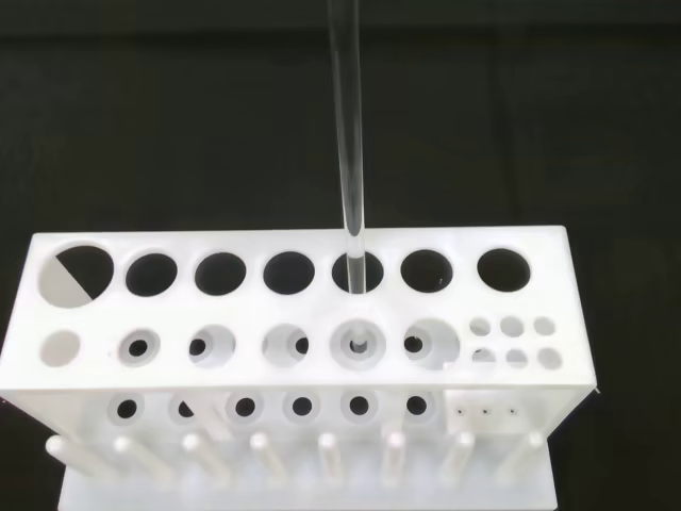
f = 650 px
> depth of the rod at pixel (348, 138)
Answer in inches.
About 8.3in.
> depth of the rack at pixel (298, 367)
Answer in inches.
About 9.7in.
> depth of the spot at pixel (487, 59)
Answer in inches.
About 17.5in.
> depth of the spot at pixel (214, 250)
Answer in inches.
About 10.8in.
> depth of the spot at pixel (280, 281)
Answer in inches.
About 13.4in.
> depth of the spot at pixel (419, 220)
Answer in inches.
About 15.0in.
